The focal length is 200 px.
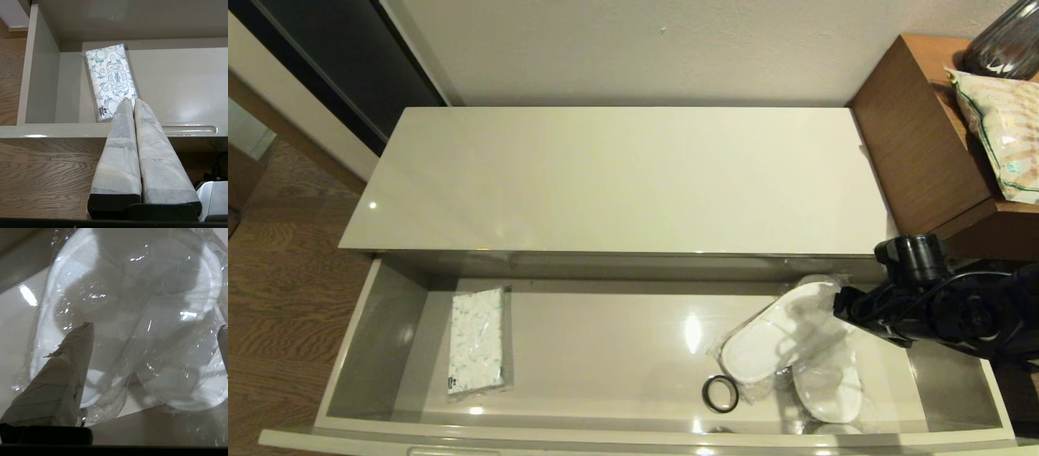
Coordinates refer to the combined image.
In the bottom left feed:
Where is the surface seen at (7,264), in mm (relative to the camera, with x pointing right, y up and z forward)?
(-97, 72, 201)

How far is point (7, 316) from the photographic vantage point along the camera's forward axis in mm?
230

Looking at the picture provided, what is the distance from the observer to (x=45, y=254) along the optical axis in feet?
0.642

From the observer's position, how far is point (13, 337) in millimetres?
244

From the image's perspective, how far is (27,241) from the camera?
0.623ft

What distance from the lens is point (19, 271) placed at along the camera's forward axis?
0.204m

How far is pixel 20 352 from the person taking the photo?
0.837 feet

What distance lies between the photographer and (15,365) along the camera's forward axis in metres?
0.265

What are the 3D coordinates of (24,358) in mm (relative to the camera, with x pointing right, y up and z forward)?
(-106, -21, 260)

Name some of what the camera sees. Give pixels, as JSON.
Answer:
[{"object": "bagged white slippers", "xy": [138, 310]}]

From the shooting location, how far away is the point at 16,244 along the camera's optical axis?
0.626 feet
